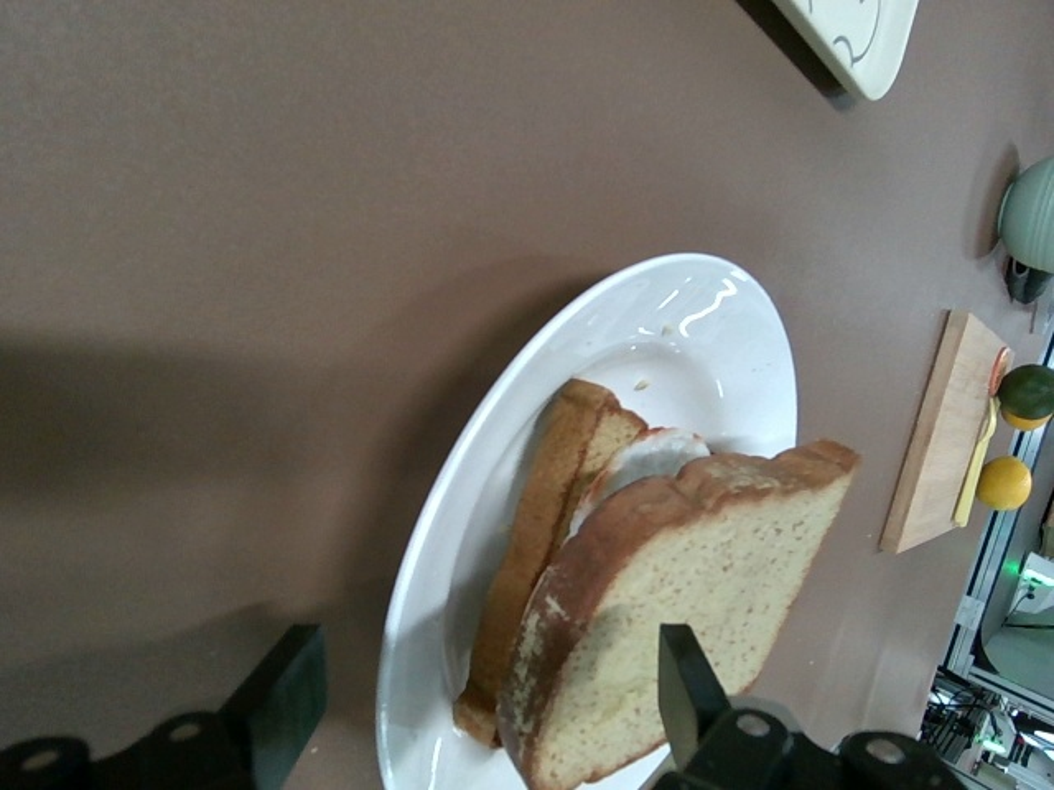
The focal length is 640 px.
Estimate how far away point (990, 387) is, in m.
0.740
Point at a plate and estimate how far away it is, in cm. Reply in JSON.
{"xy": [679, 333], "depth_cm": 22.8}
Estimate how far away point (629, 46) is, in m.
0.204
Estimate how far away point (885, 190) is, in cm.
39.4
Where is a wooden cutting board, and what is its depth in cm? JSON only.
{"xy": [952, 410], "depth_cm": 62.6}
